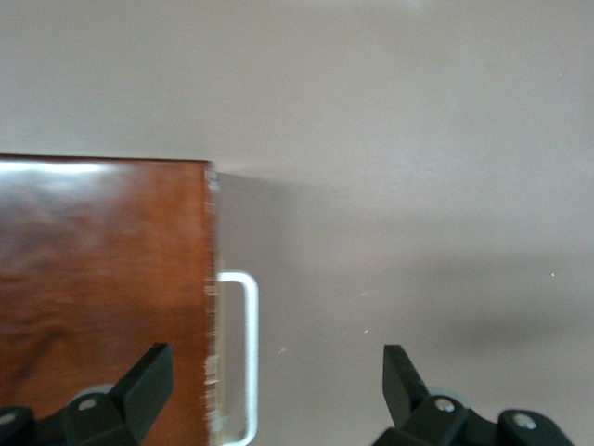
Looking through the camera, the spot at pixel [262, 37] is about 44.2 cm away.
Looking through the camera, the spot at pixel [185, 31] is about 42.5 cm away.
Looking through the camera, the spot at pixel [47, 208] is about 22.7 cm away.
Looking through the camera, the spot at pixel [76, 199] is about 23.0 cm away.
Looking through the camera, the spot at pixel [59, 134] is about 41.2 cm away.
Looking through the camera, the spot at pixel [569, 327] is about 58.0 cm away.
